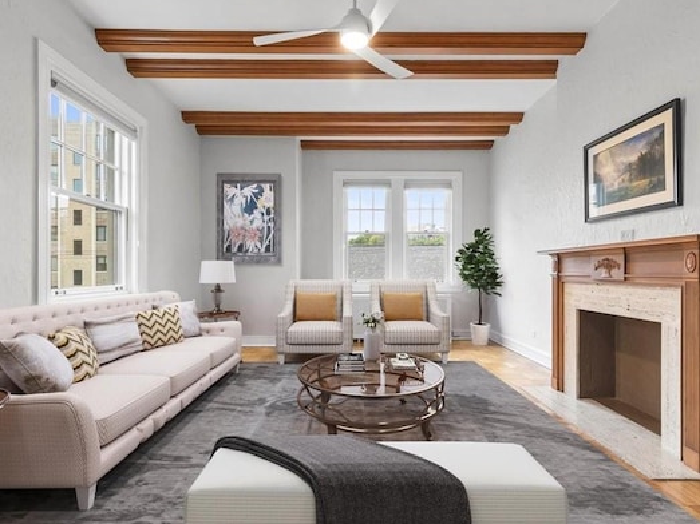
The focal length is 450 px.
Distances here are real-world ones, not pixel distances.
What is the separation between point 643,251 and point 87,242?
418 cm

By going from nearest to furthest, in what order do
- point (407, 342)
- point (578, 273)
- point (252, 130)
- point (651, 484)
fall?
point (651, 484) < point (578, 273) < point (407, 342) < point (252, 130)

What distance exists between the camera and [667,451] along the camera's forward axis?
2.60 metres

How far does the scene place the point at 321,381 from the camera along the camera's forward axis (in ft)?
9.79

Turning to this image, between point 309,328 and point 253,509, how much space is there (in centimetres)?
350

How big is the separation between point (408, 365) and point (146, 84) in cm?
382

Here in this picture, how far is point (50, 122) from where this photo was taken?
10.2 feet

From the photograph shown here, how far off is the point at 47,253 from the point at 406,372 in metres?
2.57

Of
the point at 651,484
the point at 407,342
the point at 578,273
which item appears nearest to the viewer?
the point at 651,484

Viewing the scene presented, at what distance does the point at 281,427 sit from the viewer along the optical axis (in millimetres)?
3040

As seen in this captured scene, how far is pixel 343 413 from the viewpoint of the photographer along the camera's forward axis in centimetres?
320

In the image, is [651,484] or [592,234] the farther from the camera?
[592,234]

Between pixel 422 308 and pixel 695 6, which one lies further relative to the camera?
pixel 422 308

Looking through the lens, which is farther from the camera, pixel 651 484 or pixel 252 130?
pixel 252 130

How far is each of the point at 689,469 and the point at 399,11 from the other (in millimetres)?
3484

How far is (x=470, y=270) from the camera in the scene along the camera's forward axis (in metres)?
6.20

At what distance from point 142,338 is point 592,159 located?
12.6 feet

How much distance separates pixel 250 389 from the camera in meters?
3.96

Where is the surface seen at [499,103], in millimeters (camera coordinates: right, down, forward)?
(1744, -1841, 5249)

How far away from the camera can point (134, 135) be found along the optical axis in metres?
4.40

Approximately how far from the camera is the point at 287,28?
368 cm

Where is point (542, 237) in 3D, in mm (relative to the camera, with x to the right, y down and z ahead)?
(2066, -263, 4810)

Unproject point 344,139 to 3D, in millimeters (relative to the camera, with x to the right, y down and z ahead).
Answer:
(-76, -1772, 6555)
